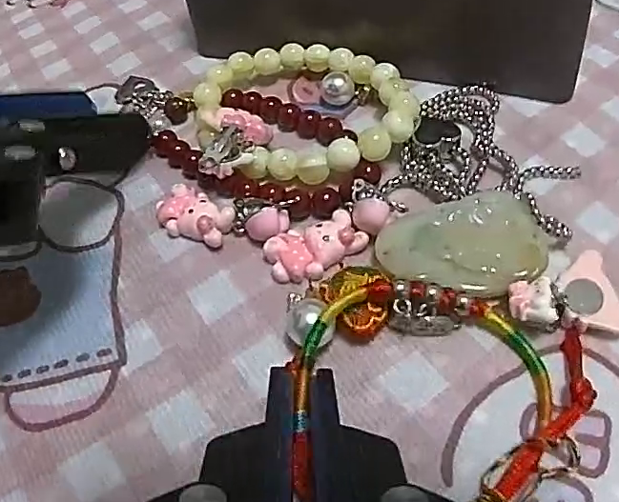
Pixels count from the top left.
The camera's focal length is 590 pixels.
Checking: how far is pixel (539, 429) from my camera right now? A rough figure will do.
~12 centimeters
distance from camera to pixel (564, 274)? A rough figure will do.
~14 centimeters
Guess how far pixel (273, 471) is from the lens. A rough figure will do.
~9 centimeters
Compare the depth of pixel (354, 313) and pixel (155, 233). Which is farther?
pixel (155, 233)
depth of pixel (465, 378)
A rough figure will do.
~13 centimeters
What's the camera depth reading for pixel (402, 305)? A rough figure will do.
~14 centimeters
